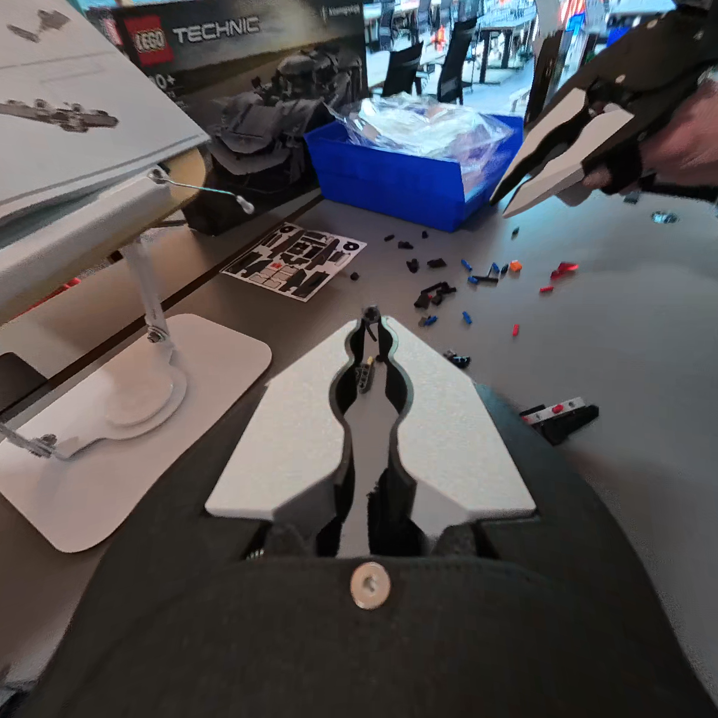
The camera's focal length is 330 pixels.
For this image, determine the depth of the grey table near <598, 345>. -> 0.324 meters
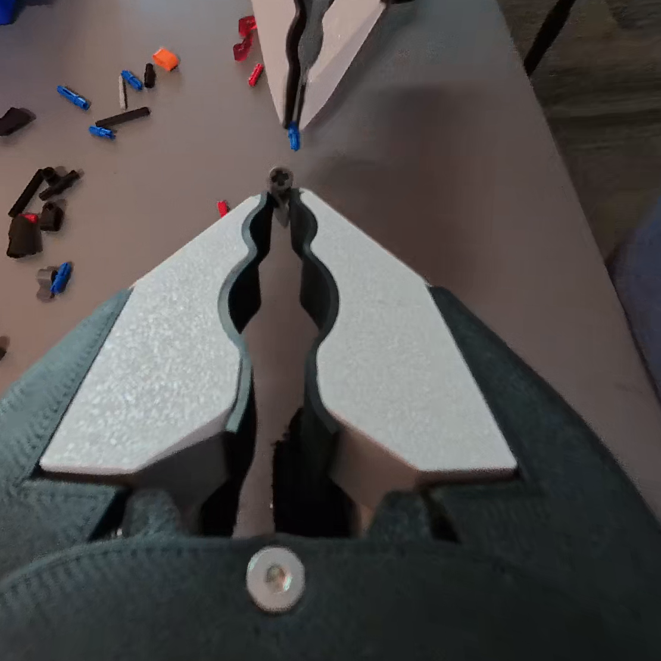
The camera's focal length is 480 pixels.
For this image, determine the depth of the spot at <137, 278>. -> 0.234 meters
